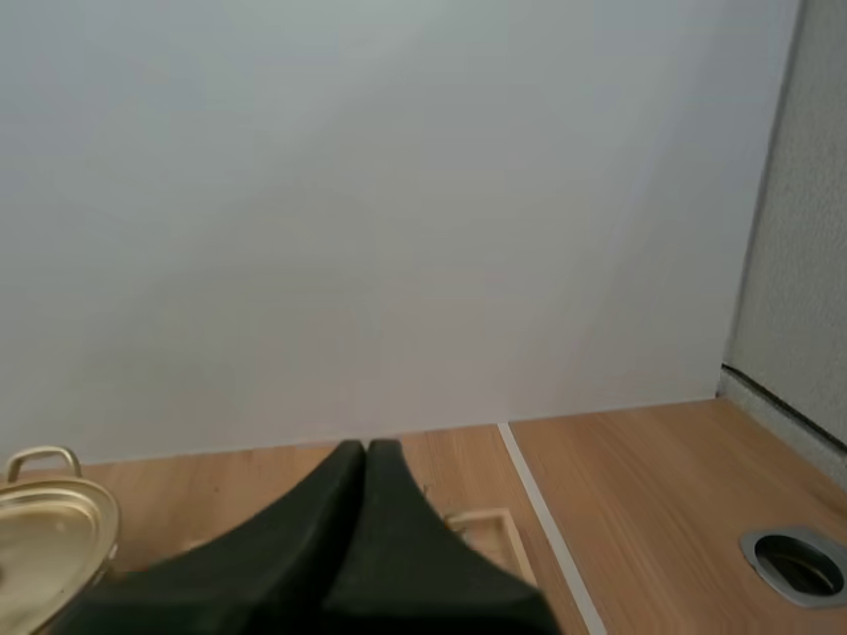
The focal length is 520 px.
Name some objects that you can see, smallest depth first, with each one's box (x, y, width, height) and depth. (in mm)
1. gold metal pot: [0, 446, 119, 189]; 349 mm
2. wooden tray: [445, 508, 92, 78]; 415 mm

